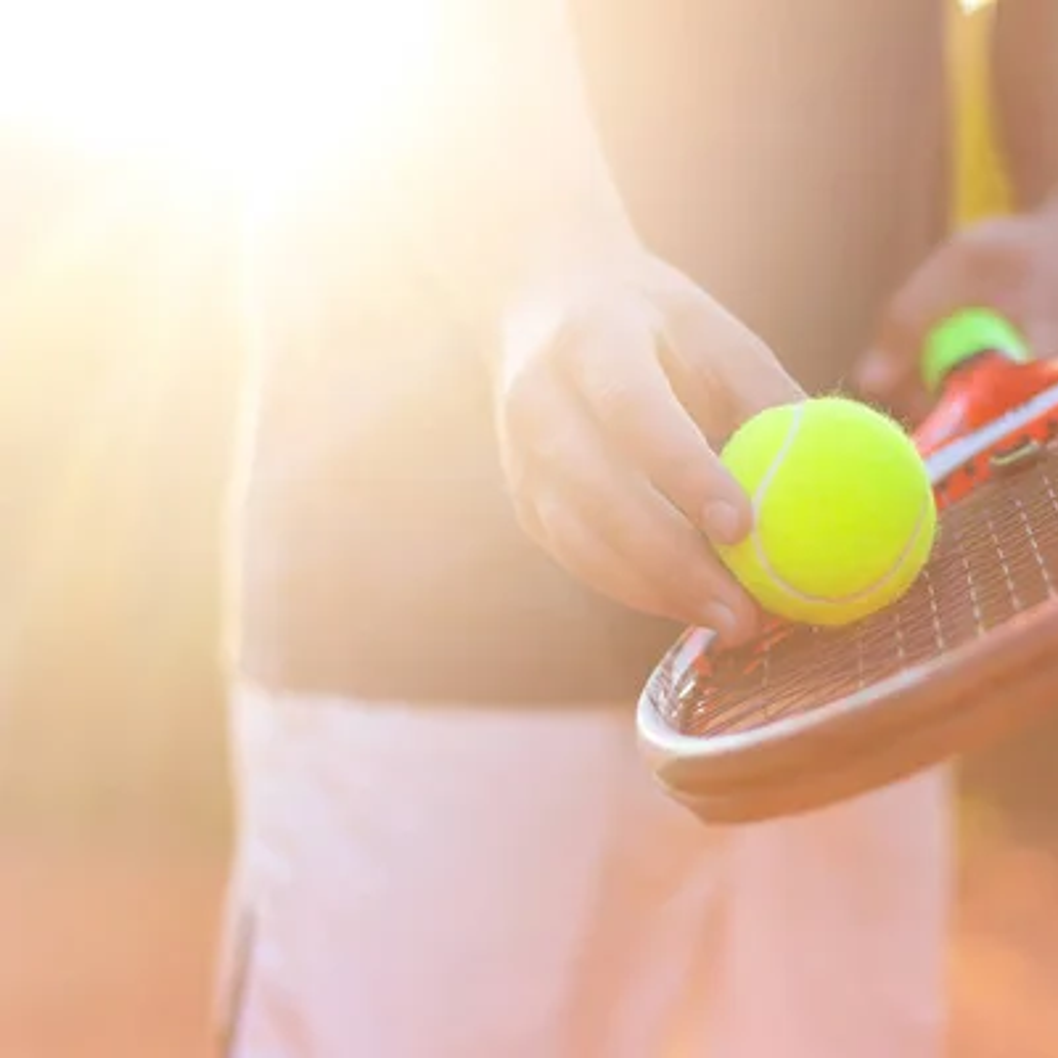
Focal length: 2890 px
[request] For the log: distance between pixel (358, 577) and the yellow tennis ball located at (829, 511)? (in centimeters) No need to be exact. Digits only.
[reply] 15
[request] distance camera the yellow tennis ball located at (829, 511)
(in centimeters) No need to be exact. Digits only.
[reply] 84
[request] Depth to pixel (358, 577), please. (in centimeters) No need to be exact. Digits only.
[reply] 89
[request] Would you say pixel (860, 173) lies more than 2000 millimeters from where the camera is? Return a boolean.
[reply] false
